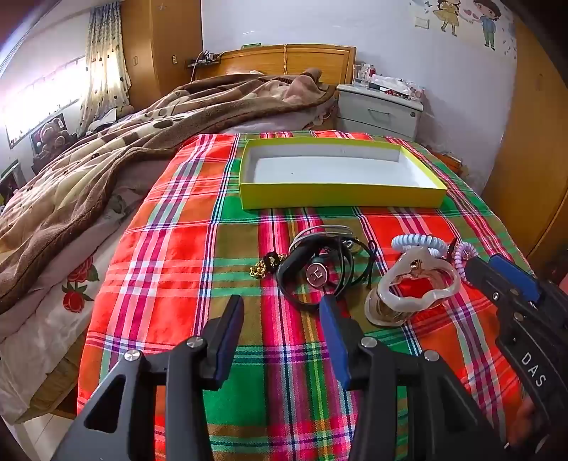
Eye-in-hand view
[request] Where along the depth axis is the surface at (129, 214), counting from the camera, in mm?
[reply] 410 millimetres
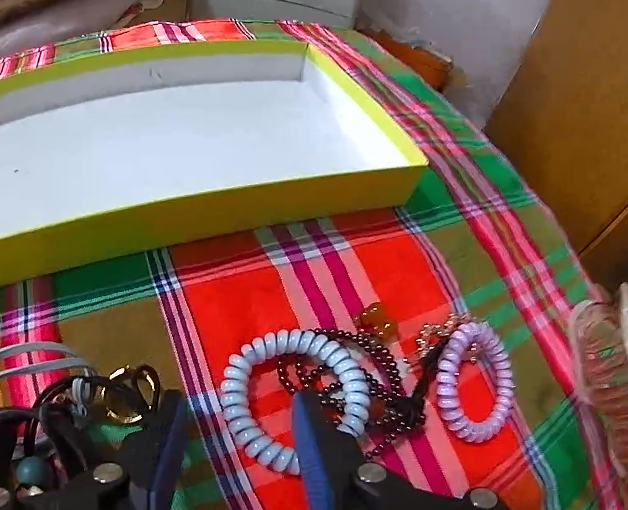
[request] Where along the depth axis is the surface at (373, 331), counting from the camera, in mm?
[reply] 161 millimetres
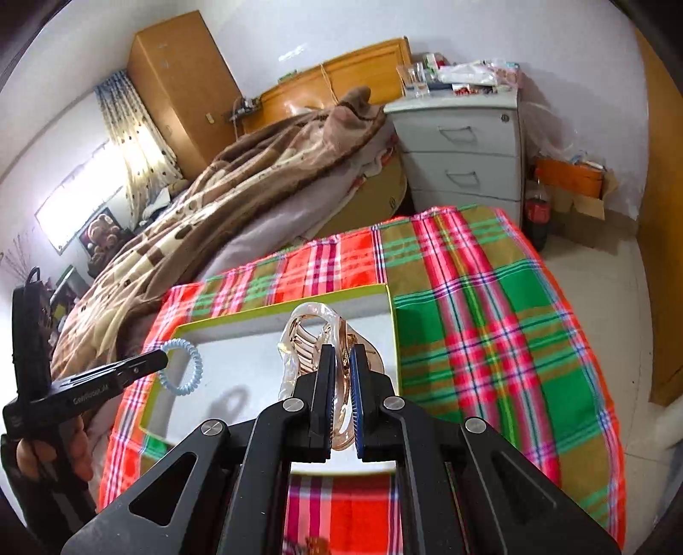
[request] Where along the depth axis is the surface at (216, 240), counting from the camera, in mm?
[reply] 545 millimetres
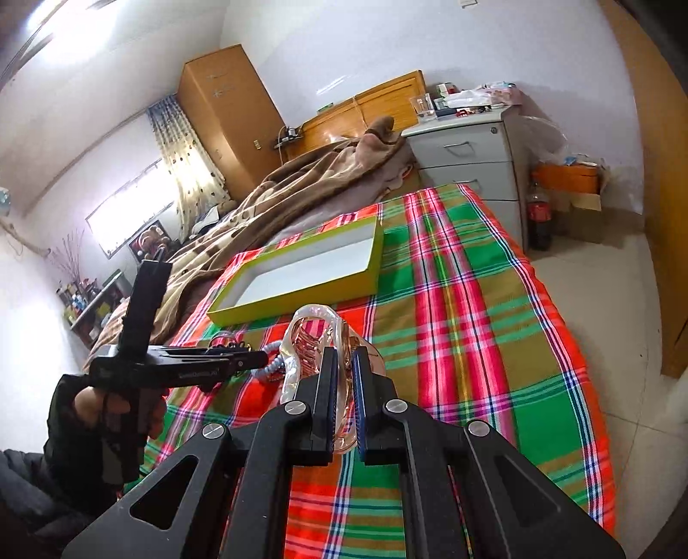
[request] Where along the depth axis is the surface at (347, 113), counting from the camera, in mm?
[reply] 1449 millimetres
